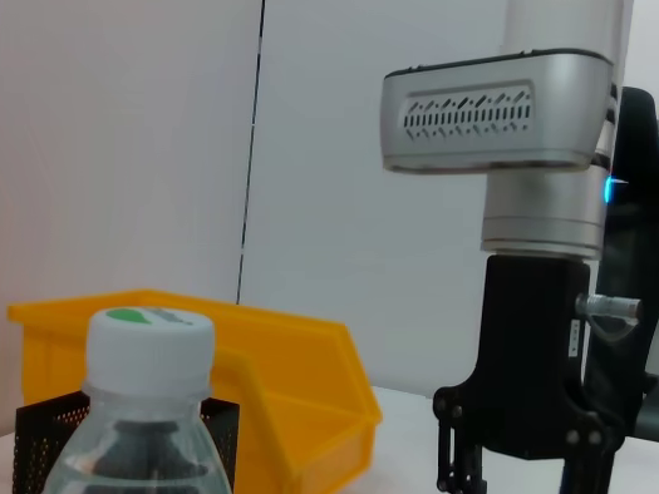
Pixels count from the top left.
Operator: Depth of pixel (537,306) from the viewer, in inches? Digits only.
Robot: 12.8
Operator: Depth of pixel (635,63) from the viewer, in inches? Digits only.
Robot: 96.7
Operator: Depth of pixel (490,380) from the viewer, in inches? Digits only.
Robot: 13.3
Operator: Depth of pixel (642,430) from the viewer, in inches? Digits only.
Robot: 42.3
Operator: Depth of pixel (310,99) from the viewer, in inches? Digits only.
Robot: 34.4
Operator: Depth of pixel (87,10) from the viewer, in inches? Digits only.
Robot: 24.7
